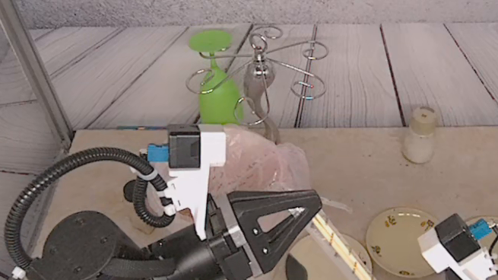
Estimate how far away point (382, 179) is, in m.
1.16
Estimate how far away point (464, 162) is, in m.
1.19
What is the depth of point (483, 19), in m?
1.07
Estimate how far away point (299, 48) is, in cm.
97.5
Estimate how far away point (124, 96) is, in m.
1.21
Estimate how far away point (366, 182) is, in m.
1.16
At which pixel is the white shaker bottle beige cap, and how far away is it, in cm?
(419, 144), 116.6 cm
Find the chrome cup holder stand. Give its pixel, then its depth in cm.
(261, 61), 92.4 cm
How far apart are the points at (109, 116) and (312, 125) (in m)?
0.44
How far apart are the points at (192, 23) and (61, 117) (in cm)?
38.0
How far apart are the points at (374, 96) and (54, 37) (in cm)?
64.1
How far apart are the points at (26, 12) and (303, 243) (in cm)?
66.2
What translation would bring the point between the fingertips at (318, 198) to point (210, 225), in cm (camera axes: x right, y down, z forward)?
-8.8, 2.0, -4.8
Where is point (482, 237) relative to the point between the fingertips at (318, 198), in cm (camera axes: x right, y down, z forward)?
14.9, 3.5, 0.5
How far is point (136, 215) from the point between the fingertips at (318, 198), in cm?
15.9
